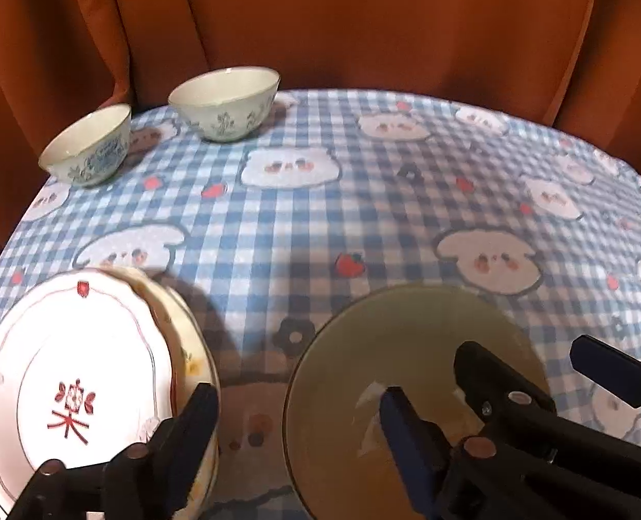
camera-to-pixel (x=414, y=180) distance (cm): 31
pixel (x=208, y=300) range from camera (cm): 22
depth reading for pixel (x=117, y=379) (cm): 14
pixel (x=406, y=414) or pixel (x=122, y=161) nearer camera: pixel (x=406, y=414)
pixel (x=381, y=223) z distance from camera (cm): 27
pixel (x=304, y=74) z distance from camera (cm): 42
